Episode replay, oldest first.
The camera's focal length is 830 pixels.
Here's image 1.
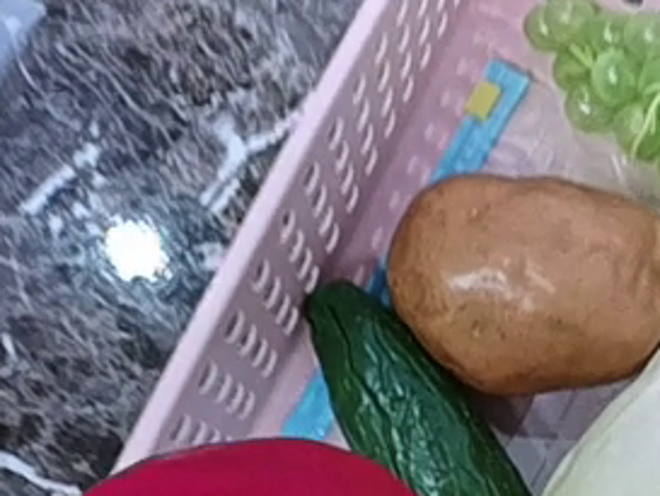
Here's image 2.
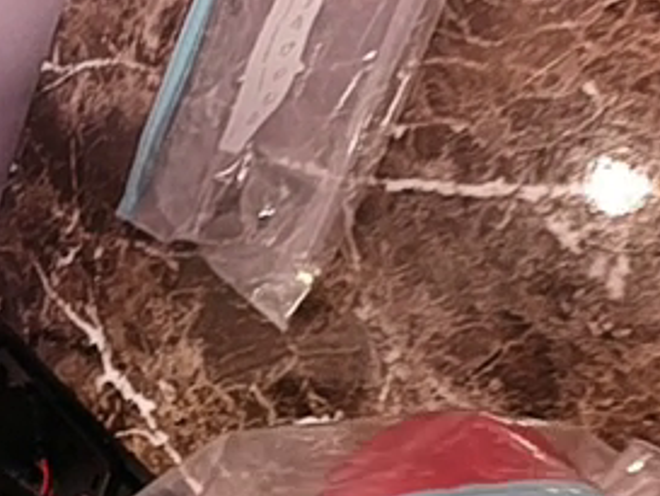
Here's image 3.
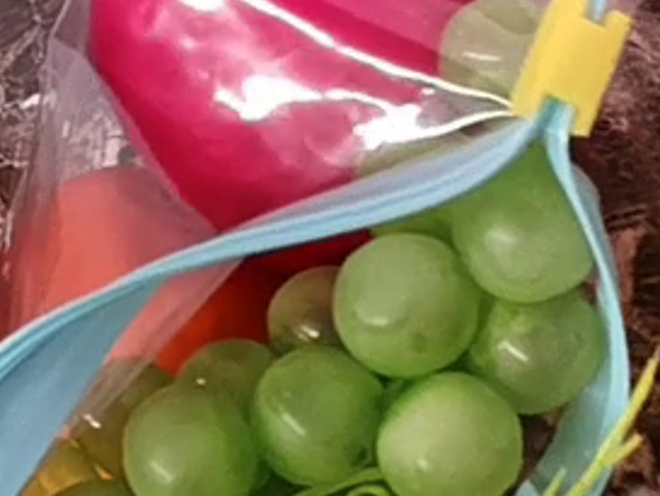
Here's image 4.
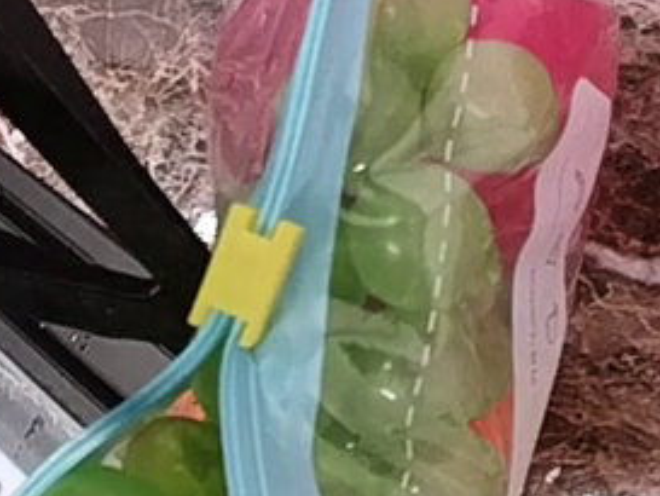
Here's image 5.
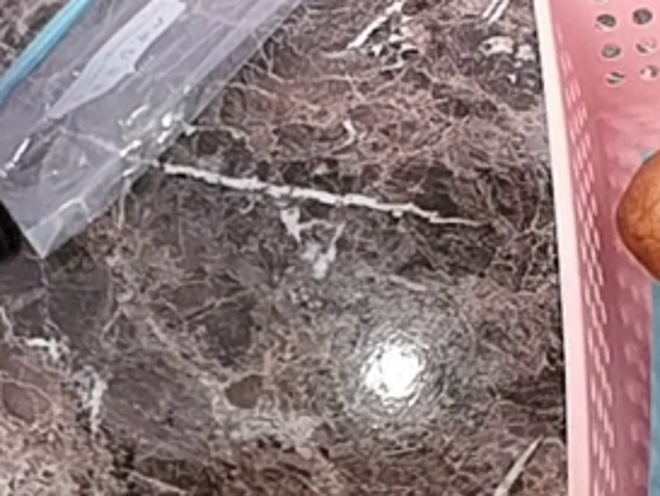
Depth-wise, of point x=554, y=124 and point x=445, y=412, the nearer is point x=554, y=124.
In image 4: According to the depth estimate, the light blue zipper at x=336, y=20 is 9.4 cm from the camera.
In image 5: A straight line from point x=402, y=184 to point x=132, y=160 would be 15.6 cm long.
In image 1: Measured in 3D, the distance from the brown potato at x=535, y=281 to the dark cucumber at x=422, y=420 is 5.1 cm.
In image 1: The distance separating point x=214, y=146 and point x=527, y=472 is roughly 16.0 cm.
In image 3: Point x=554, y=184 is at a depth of 9.4 cm.
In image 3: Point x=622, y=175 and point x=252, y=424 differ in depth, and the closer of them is point x=252, y=424.
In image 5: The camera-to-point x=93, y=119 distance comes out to 46.4 cm.
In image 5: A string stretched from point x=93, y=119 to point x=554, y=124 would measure 29.9 cm.
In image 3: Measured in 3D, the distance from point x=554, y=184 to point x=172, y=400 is 5.3 cm.
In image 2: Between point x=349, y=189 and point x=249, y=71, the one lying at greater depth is point x=249, y=71.
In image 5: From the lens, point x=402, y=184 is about 36.7 cm away.
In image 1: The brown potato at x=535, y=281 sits 22.2 cm from the camera.
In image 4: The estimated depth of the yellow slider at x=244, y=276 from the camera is 9.1 cm.
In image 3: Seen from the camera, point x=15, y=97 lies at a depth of 28.5 cm.
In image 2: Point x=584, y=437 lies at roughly 28.4 cm from the camera.
